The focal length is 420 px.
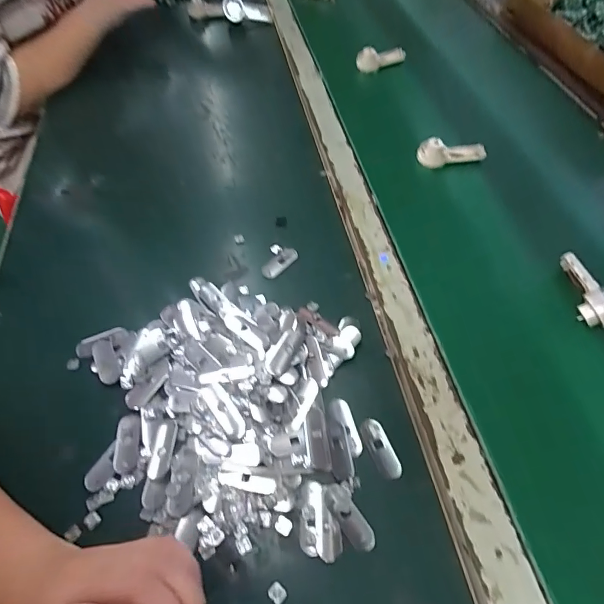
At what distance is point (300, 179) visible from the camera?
59.6 cm

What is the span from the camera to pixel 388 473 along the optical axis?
0.34m

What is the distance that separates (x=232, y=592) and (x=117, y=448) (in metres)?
0.14

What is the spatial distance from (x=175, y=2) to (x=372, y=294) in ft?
2.49

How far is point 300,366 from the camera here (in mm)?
386

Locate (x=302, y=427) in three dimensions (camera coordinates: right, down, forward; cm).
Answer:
(0.0, 10.8, 36.4)

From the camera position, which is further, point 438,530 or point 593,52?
point 593,52

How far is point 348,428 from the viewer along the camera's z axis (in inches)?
14.34

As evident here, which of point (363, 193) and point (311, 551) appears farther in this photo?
point (363, 193)

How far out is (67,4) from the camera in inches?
27.23

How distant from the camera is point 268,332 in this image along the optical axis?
40.1 cm

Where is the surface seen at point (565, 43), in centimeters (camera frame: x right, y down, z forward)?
(43.3, -42.5, 69.3)

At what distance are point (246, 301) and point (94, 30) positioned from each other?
1.890ft

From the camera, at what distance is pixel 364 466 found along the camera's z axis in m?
0.35

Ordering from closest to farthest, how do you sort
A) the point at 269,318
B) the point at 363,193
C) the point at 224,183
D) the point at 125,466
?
the point at 125,466, the point at 269,318, the point at 363,193, the point at 224,183

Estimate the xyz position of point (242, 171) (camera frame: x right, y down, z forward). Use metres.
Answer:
(-0.084, -0.182, 0.589)

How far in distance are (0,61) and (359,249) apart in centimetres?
55.9

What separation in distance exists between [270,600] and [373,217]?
0.39 meters

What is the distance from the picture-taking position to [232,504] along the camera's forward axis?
1.077 ft

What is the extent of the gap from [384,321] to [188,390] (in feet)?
0.66

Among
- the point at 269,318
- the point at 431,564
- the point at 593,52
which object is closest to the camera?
the point at 431,564

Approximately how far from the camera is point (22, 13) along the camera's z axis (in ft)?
2.11
